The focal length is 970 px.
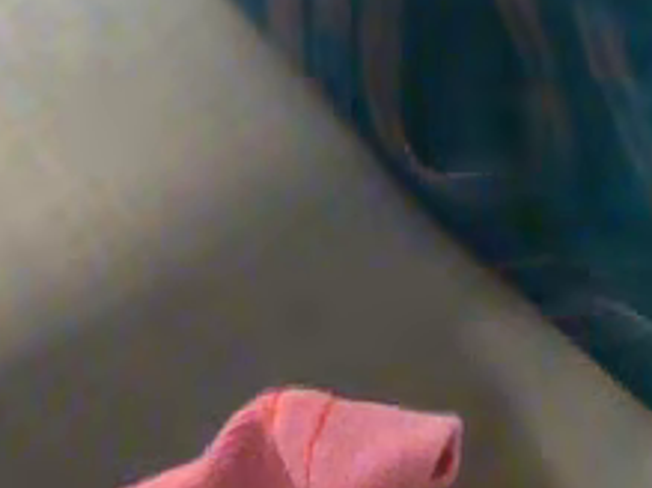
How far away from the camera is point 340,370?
0.657 feet

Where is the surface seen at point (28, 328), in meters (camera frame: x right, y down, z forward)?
(-0.066, 0.019, 0.217)

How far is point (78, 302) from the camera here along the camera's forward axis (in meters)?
0.216

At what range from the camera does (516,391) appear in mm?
192

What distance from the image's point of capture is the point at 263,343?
205 millimetres

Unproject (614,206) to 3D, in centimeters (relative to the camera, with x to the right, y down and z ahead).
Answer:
(5.7, -0.7, 19.1)

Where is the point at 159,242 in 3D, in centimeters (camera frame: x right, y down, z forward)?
(-3.7, 0.0, 21.4)

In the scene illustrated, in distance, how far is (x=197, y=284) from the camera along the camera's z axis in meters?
0.211

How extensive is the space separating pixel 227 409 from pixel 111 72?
8.3 cm

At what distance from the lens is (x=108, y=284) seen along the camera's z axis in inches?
8.46

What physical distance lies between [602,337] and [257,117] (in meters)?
0.088

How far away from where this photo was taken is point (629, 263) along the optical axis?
18.7 centimetres

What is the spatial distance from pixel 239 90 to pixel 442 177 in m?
0.052

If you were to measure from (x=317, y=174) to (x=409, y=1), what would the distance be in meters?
0.042

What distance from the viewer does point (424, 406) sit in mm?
195

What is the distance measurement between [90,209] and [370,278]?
0.067 meters

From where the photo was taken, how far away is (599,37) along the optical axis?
0.648 feet

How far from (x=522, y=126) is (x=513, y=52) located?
0.016 meters
